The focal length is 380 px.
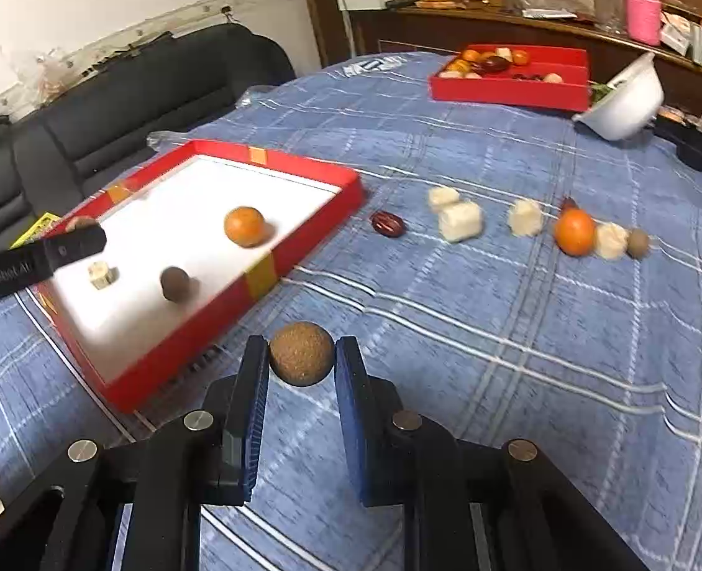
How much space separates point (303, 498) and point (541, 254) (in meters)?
0.225

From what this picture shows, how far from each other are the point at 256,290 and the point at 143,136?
1.108 m

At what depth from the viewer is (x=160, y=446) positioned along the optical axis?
66mm

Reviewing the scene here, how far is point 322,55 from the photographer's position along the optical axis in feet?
4.471

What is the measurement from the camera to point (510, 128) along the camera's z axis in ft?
1.345

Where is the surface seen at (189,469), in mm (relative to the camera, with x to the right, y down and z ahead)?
(-30, 36, 63)

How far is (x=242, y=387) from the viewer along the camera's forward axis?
0.090 meters

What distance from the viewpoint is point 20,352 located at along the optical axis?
0.231 m

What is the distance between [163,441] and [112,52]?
1.546 metres

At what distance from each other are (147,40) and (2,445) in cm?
147.7

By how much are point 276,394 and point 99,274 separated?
19.8cm

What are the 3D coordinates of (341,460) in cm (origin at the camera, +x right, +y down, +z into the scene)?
(-0.2, 8.6, 17.5)

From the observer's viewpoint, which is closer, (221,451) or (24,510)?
(24,510)

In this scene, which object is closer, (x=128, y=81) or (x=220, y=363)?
(x=220, y=363)

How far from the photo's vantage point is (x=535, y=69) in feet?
1.750

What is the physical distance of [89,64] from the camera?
0.986m

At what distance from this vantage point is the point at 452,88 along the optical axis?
1.552ft

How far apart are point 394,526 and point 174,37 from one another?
1.582 meters

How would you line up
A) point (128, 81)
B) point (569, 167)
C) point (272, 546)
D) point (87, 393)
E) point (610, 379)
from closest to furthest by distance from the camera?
point (272, 546), point (610, 379), point (87, 393), point (569, 167), point (128, 81)

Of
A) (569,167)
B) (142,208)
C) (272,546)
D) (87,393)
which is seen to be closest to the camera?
(272,546)

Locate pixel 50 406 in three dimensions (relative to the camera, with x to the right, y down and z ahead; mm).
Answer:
(-206, 91, 198)

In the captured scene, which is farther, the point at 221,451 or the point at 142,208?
the point at 142,208

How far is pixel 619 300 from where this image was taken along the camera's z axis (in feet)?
0.712
